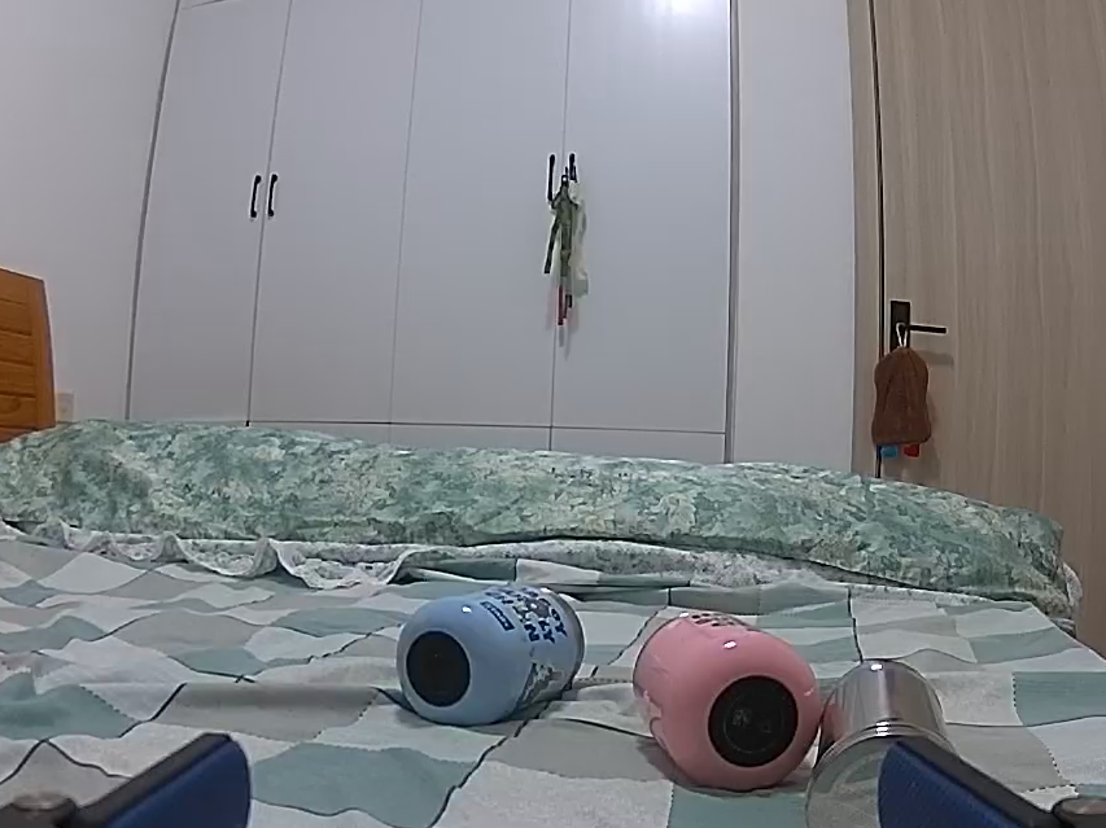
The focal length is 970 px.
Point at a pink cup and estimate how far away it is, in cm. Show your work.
Location: (734, 705)
Endpoints: (690, 779), (756, 628)
Size in pixels = √((756 − 690)² + (779 − 628)²) = 165 px
Real size ≈ 8.1 cm
Depth = focal length × real size ÷ size in pixels = 970 × 8.1 ÷ 165 = 47.6 cm
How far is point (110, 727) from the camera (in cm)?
49.2
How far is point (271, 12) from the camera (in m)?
2.552
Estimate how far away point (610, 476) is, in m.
1.239
